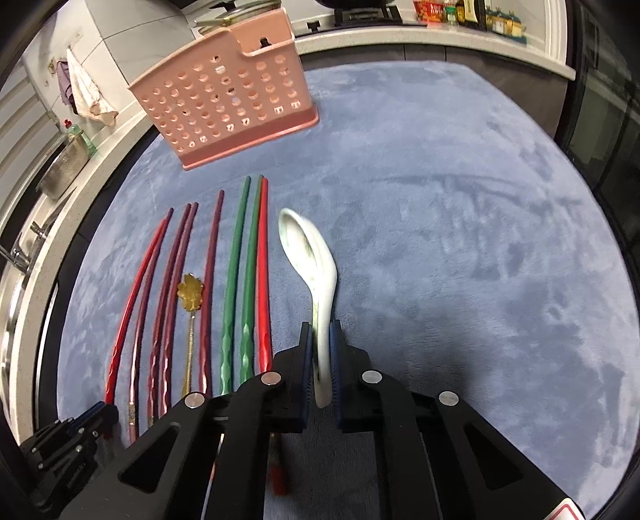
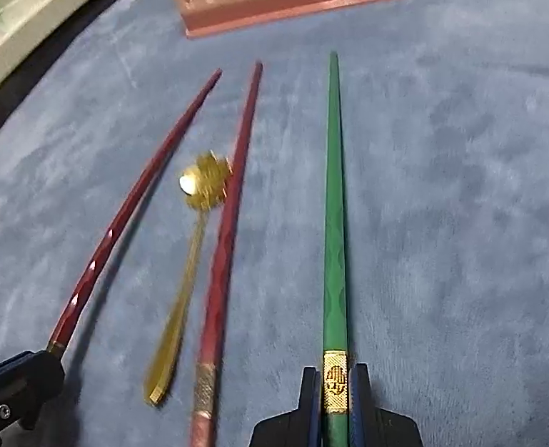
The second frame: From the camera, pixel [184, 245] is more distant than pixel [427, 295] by 2.1 inches.
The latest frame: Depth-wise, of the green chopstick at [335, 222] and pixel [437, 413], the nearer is pixel [437, 413].
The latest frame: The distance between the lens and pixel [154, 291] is 7.5 inches.
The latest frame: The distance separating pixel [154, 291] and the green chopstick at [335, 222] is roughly 3.3 inches.
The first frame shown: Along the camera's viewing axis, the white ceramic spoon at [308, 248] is 6.1 inches out.
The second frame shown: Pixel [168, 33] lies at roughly 15.0 inches from the camera.
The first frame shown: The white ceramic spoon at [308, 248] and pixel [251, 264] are 1.7 inches apart.
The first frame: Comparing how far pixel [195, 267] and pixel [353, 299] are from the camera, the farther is pixel [195, 267].
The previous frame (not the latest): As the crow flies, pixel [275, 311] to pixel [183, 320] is 3.0 inches.
